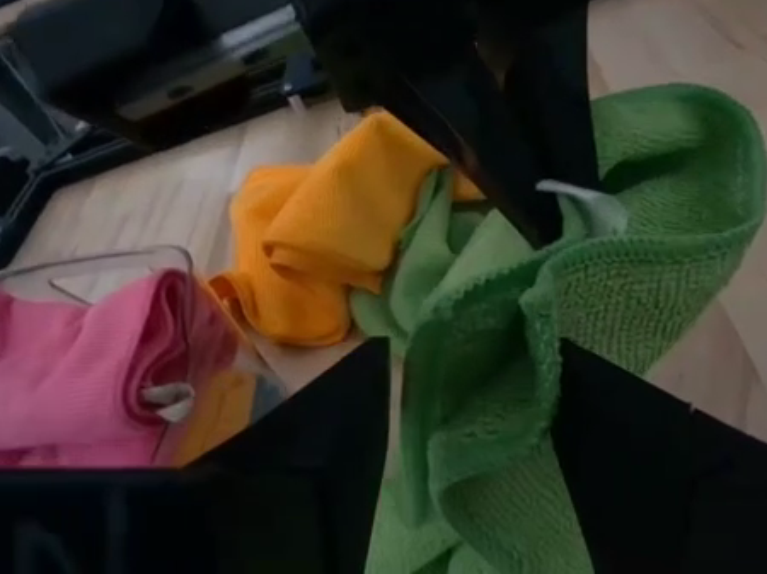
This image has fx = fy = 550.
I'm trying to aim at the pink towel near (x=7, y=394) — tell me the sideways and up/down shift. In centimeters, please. left by 18.0 / down by 6.7
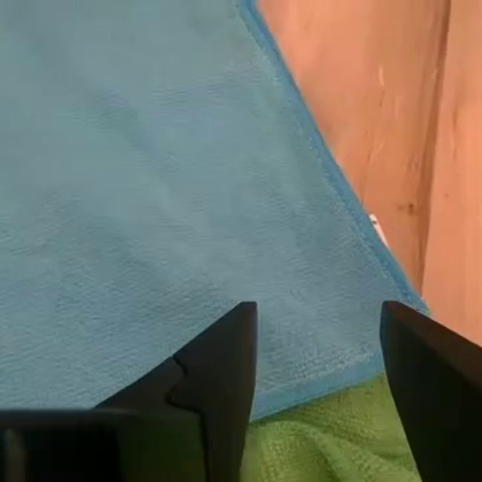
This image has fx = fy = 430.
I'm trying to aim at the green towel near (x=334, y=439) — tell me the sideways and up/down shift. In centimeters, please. right by 0.6 / down by 5.5
